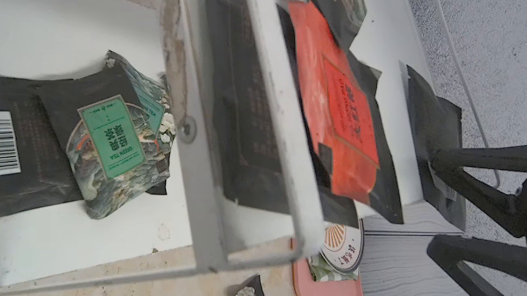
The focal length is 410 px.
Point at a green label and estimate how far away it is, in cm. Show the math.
Pixel: (106, 115)
Edge pixels: (99, 102), (128, 170)
Size in pixels = √((128 - 99)² + (170 - 102)²) = 74 px
True size ≈ 4.9 cm
Depth = focal length × true size / size in pixels = 410 × 4.9 / 74 = 27.1 cm
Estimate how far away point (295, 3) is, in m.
0.168
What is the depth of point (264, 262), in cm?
11.1
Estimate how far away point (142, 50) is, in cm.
34.7
